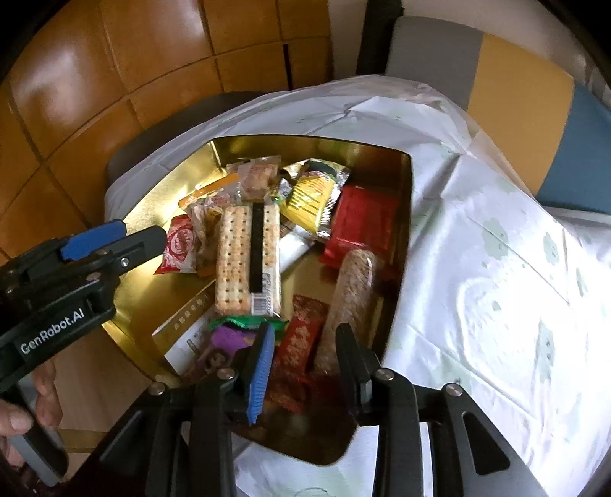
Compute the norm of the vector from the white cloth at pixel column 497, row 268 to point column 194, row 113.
Around 87.3 cm.
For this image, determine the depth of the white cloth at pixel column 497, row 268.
Around 18.6 cm.
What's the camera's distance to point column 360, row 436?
Around 12.4 cm.
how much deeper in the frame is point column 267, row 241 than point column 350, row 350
Around 7.9 cm.
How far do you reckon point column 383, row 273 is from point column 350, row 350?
Around 9.6 cm.
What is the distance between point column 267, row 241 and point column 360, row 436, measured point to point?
Around 15.4 cm.
